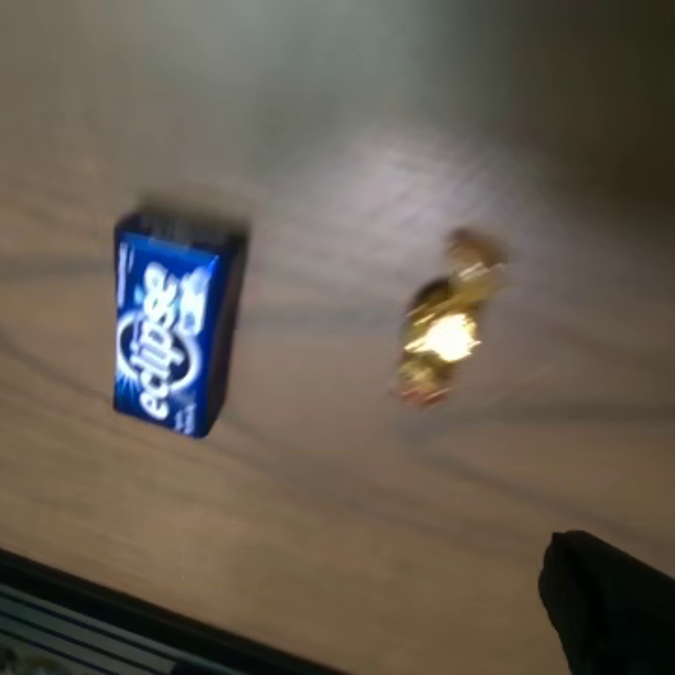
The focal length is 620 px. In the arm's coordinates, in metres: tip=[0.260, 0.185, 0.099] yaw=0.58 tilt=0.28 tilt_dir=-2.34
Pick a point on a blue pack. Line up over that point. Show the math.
Blue pack: pixel (179, 250)
Spot straight below the gripper: (371, 255)
Gap right in the image ≈ -0.056 m
Gap up in the image ≈ 0.002 m
Image right, in the arm's axes = (cos(yaw), sin(yaw)) = (cos(0.58), sin(0.58)) = (0.836, 0.548)
Image up, in the arm's axes = (-sin(yaw), cos(yaw)) = (-0.548, 0.836)
Move = gap right × image right + gap up × image up = -0.056 × (0.836, 0.548) + 0.002 × (-0.548, 0.836) = (-0.048, -0.029) m
New position = tip + move = (0.260, 0.185) + (-0.048, -0.029) = (0.212, 0.156) m
Length of the move = √((-0.048)² + (-0.029)²) = 0.056 m
Lined up already (within 0.02 m)? 0.056 ≥ 0.02, so no
